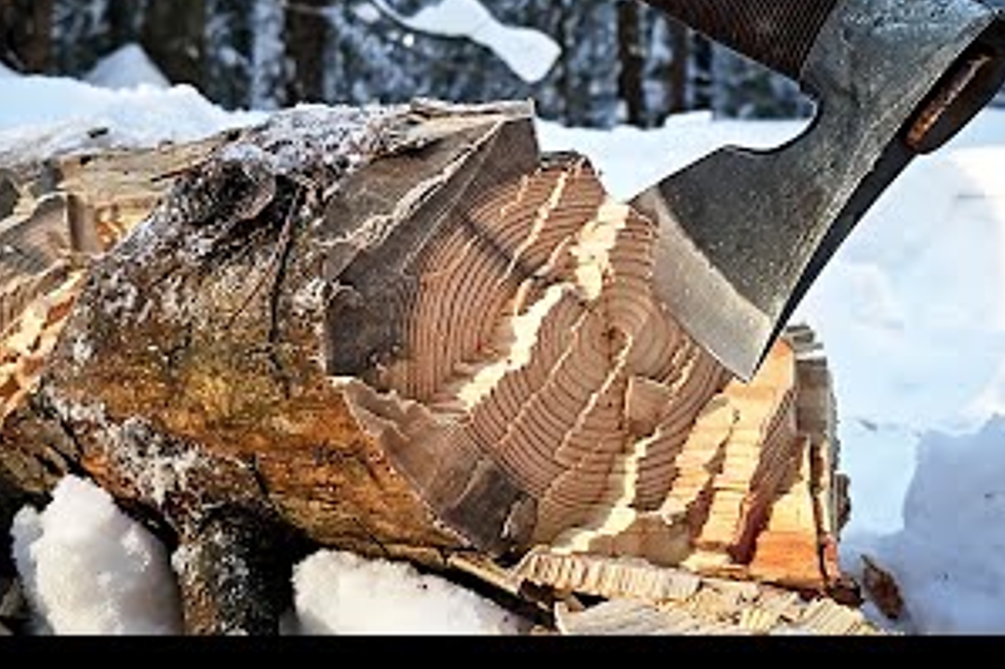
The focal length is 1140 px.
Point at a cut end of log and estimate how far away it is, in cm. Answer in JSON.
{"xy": [576, 381], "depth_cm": 50.1}
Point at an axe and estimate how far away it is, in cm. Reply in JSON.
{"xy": [747, 5], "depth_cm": 47.9}
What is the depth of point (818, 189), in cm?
45.1
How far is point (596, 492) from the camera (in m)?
0.50
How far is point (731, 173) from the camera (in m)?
0.47
